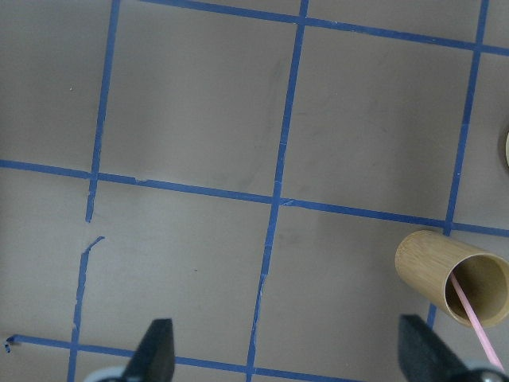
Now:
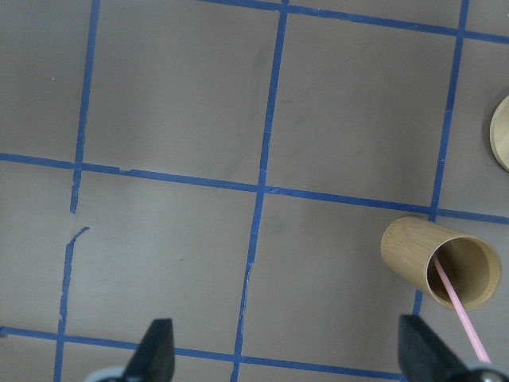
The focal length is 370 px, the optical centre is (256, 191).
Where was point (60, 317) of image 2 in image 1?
[74, 325]
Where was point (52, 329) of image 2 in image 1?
[65, 337]
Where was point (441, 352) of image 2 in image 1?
on the gripper
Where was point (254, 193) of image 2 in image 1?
[269, 205]
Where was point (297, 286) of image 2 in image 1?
[311, 298]
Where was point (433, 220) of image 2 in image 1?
[448, 234]
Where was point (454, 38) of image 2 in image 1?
[471, 52]
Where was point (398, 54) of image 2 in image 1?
[414, 68]
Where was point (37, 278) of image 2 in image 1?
[52, 287]
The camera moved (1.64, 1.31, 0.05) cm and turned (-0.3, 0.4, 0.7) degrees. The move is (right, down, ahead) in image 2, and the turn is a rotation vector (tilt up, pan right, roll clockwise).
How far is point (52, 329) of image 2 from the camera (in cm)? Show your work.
Match in image 1: (65, 337)
Lens distortion: small
Without the rotation = (65, 337) rotated by (0.3, -0.4, -0.7) degrees = (64, 338)
Disparity in x = 64 - 52 = 12 px
Pixels from centre = 64 - 256 = -192 px
Depth = (focal length · move right - pixels from centre · move ahead) / disparity = (370 · 1.64 - (-192) · 0.05) / 12 = (606.8 - (-9.6)) / 12 = 616.4 / 12 = 51.4 cm
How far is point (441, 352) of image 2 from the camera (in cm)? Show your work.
Match in image 1: it moves with the camera, so can't triangulate
Depth by eye ≈ 11.5 cm
